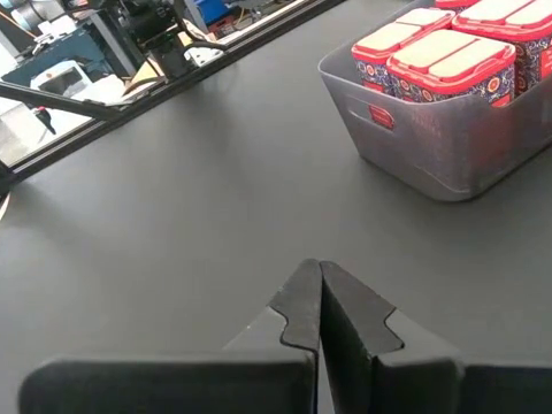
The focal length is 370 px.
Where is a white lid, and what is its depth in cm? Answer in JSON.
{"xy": [441, 41], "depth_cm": 22.6}
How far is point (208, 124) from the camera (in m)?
0.498
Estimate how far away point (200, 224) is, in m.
0.343
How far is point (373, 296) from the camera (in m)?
0.080
